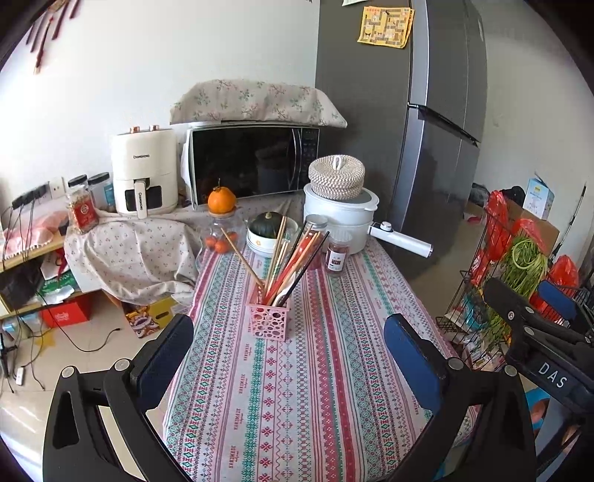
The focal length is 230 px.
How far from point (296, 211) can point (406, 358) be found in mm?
890

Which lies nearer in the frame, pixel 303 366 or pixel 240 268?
pixel 303 366

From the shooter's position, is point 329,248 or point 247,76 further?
point 247,76

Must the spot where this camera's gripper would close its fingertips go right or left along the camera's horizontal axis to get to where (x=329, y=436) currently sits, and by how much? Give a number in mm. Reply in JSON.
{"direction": "right", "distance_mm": 62}

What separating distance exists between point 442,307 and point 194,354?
1.142 m

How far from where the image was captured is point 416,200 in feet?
2.429

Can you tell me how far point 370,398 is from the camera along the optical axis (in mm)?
329

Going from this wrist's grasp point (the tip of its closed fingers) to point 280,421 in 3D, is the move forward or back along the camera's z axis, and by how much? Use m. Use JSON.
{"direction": "forward", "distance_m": 0.165}

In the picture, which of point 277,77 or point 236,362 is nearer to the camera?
point 236,362

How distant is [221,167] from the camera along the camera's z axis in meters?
0.664

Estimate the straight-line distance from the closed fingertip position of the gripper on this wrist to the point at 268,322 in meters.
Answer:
0.310

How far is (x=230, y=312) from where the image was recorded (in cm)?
50.1

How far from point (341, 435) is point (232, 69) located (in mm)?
1253

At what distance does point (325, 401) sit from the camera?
1.083 feet

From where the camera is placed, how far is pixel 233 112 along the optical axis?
56.6cm

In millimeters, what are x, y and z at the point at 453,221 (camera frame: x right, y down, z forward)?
(1008, -177, 1135)

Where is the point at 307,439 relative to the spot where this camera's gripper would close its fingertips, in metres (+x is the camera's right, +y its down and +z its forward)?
(0.027, 0.264, 0.135)

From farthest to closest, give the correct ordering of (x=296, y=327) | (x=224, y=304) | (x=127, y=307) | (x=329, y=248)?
(x=127, y=307), (x=329, y=248), (x=224, y=304), (x=296, y=327)

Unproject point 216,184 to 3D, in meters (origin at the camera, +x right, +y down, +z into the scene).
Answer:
(-0.239, -0.213, 0.686)

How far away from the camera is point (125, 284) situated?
636mm

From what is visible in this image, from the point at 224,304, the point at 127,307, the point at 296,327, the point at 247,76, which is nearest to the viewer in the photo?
the point at 296,327

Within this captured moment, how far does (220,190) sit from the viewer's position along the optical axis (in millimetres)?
608

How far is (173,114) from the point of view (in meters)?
0.453

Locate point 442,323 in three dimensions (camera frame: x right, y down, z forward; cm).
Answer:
(49.1, 23.8, 58.8)

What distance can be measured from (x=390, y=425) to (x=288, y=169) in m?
0.812

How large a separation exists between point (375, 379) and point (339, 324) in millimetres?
158

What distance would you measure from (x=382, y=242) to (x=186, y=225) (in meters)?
0.742
